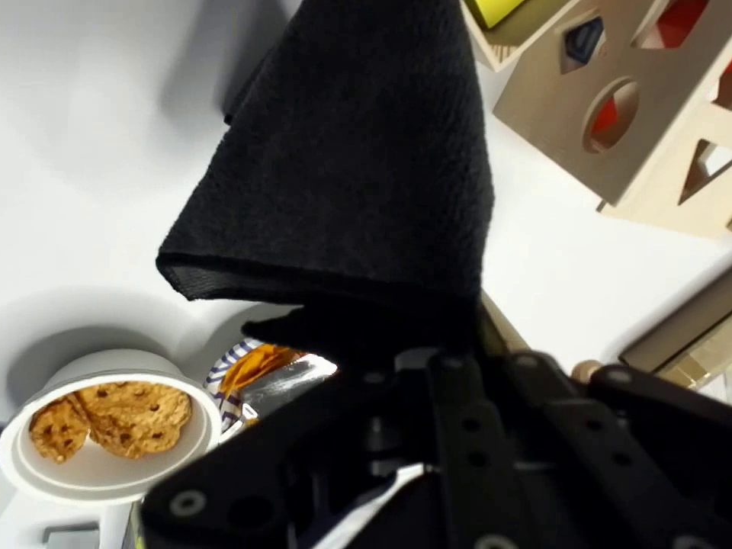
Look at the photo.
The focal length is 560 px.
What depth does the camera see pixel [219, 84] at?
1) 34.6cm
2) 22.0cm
1) 34.6cm

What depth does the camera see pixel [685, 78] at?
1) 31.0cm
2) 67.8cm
1) 31.0cm

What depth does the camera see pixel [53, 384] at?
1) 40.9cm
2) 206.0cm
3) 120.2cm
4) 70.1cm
1) 40.9cm

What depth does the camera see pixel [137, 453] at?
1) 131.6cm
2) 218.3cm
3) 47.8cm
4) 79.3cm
3) 47.8cm

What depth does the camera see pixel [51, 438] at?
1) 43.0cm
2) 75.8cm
1) 43.0cm

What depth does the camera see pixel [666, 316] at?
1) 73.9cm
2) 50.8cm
1) 73.9cm

